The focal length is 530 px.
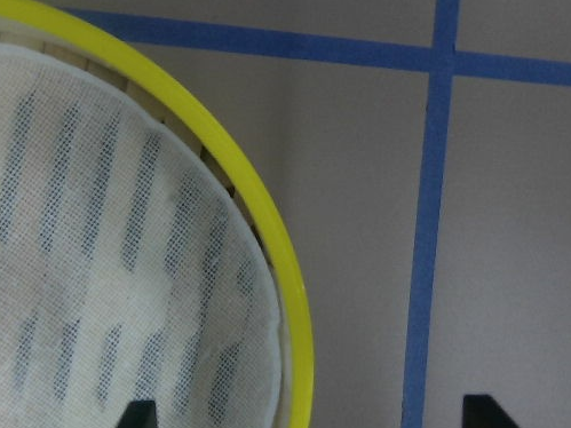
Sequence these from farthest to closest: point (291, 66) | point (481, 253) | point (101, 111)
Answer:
point (481, 253), point (291, 66), point (101, 111)

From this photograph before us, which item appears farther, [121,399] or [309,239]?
[309,239]

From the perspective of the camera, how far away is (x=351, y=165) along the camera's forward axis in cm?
21.5

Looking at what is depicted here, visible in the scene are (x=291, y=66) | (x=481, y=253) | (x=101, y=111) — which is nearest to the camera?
(x=101, y=111)

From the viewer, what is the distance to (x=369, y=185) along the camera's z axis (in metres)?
0.217

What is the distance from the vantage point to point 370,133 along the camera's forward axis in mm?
215

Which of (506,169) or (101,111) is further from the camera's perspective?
(506,169)

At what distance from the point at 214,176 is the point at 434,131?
0.096 m

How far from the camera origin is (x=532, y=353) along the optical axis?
0.778 ft

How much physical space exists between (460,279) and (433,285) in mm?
12

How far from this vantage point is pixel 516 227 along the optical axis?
0.754ft

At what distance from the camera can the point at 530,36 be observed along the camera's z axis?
0.222 m

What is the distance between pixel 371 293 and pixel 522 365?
78 mm

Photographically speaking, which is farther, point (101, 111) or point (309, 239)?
point (309, 239)

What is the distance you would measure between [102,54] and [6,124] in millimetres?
47

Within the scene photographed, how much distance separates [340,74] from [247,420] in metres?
0.135

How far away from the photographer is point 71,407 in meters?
0.189

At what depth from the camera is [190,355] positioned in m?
0.192

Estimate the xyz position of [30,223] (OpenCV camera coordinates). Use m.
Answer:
(-0.089, 0.003, 0.182)

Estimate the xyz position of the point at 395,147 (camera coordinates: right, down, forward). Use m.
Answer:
(0.045, -0.027, 0.217)

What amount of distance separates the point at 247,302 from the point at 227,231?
26 millimetres

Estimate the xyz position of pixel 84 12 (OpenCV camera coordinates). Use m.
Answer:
(-0.074, -0.074, 0.192)

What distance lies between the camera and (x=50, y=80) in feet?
0.575
